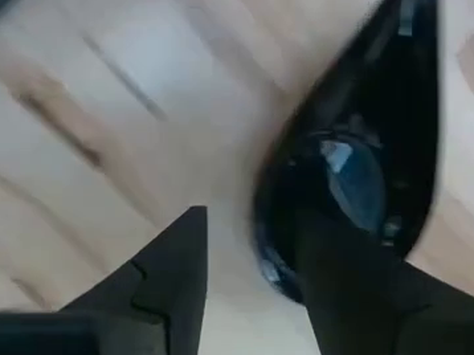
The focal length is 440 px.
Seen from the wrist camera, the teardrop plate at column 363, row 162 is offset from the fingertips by 1 in to the right.
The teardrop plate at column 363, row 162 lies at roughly 5 in from the camera.
